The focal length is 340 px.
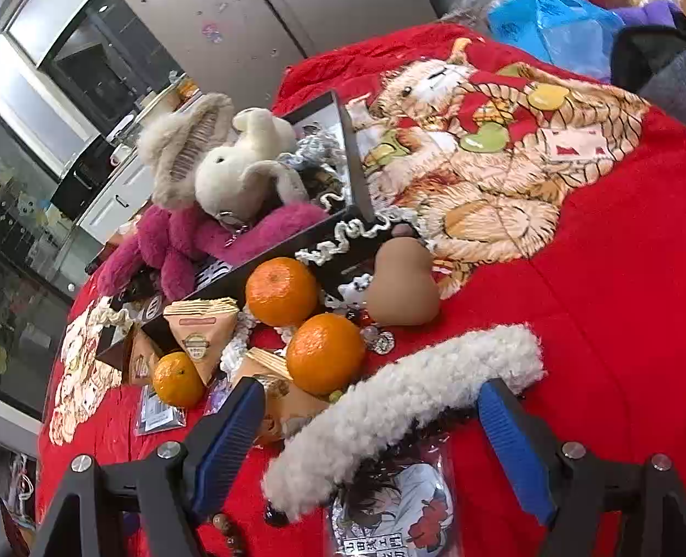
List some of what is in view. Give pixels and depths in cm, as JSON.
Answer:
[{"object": "bagged round badge", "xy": [397, 529], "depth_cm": 10.5}]

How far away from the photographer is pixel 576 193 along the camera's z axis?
0.149 metres

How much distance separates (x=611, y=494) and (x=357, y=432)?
87mm

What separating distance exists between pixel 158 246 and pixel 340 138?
0.187 metres

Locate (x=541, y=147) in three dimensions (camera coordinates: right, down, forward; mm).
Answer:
(125, -86, 176)

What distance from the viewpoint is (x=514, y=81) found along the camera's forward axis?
0.200 metres

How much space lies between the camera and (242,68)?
100.6 centimetres

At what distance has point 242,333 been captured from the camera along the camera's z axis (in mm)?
209

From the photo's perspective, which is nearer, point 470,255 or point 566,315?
point 566,315

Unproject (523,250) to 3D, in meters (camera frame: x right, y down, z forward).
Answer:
(0.091, -0.015, 0.152)

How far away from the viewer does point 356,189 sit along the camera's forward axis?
19.2cm

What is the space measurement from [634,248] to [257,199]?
0.227 metres

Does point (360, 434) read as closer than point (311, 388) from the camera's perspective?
Yes

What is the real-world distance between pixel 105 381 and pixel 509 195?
0.446 m

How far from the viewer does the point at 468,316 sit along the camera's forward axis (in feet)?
0.488

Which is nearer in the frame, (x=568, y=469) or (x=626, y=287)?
(x=568, y=469)

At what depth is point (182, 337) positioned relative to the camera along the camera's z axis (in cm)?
20.0

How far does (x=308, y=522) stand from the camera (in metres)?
0.129
